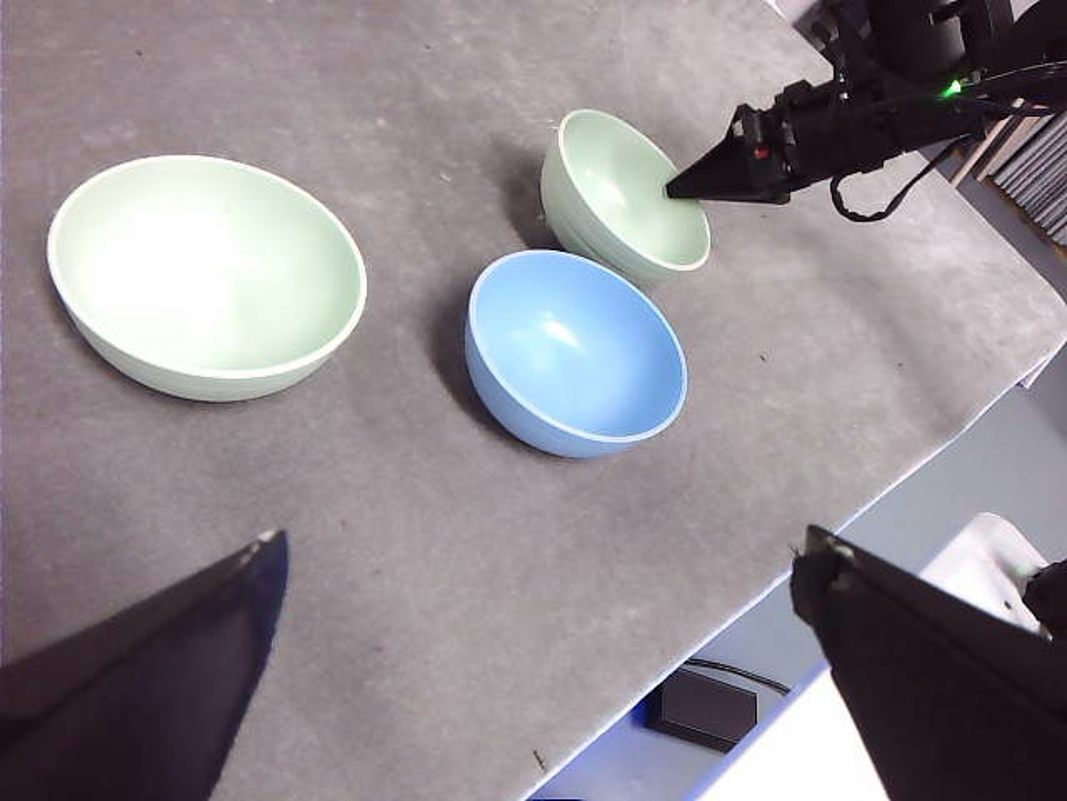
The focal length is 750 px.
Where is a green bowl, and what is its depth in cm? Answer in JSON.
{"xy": [210, 276], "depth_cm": 40.8}
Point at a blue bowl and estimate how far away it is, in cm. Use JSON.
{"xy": [576, 349], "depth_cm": 49.0}
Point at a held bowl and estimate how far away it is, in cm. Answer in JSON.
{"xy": [616, 194], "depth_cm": 60.0}
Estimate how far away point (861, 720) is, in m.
0.107
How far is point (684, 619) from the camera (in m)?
0.421
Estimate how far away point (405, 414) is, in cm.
42.4
